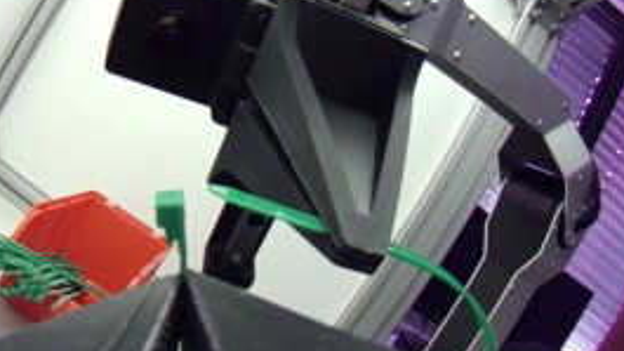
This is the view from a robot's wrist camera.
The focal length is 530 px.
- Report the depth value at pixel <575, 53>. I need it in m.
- 2.54 m.
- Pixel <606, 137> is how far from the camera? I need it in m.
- 2.57 m.
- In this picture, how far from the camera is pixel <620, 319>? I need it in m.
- 2.17 m.
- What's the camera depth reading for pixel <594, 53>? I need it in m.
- 2.52 m.
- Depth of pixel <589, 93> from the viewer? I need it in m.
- 2.52 m.
